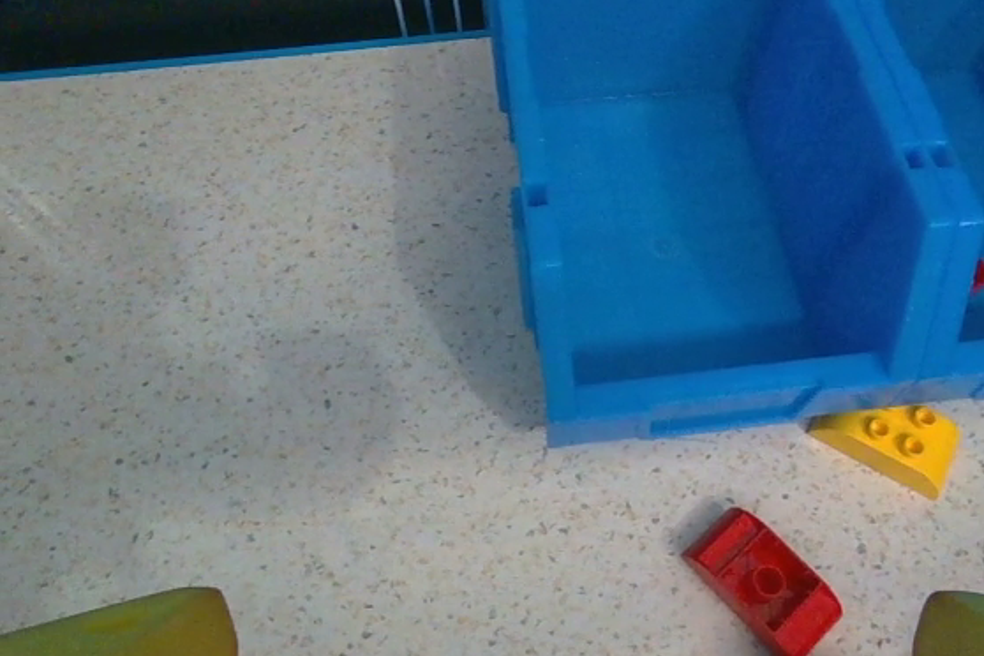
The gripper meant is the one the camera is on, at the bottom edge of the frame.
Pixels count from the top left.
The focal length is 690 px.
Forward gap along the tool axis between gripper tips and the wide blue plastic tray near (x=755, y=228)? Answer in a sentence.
The remaining forward travel before the fingers are even with the wide blue plastic tray near (x=755, y=228) is 30.5 centimetres.
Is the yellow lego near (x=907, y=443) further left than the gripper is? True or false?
false
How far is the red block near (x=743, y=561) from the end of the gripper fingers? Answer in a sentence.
The distance separating the red block near (x=743, y=561) from the fingertips is 21.2 centimetres.
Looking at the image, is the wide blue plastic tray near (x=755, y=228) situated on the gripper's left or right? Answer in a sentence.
From the hand's current position, the wide blue plastic tray near (x=755, y=228) is to the right.
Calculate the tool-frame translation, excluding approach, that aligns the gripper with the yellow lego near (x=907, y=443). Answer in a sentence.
The alignment correction needed for the yellow lego near (x=907, y=443) in the gripper's own frame is 15.0 centimetres right and 9.2 centimetres down.
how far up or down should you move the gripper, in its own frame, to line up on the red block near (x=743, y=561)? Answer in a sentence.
In the gripper frame, the vertical correction needed to align with the red block near (x=743, y=561) is 12.6 centimetres down.
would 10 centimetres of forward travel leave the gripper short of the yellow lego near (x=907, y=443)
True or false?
true
